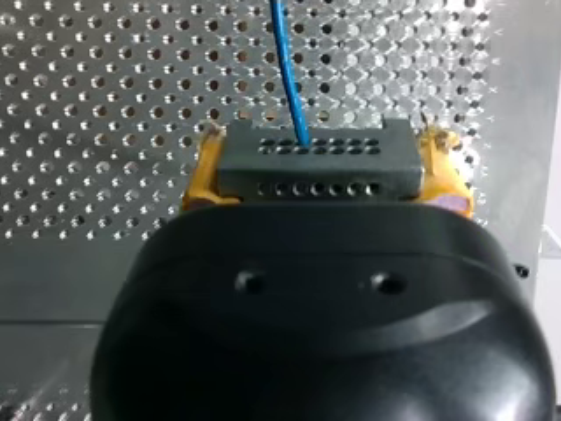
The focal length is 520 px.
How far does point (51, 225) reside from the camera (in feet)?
1.312

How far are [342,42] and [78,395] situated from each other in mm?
341

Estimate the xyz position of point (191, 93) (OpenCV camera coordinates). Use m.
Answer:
(-0.063, -0.084, 0.381)

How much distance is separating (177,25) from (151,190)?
4.68 inches

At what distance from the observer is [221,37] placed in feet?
1.228

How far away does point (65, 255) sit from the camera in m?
0.404

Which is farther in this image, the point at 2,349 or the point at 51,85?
the point at 2,349

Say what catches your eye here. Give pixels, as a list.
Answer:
- connector (316, 162)

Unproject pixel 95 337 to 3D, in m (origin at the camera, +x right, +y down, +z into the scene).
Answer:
(-0.144, 0.099, 0.416)

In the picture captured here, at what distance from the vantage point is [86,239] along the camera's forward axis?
40.2 centimetres

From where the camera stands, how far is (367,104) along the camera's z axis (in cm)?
38.5

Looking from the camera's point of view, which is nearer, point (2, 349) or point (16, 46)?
point (16, 46)

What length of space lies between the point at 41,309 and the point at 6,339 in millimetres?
38

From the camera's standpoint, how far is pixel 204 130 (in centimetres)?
38.6

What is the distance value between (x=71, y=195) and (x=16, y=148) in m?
0.050

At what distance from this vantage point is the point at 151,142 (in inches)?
15.29

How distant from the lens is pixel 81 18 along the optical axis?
1.221 ft
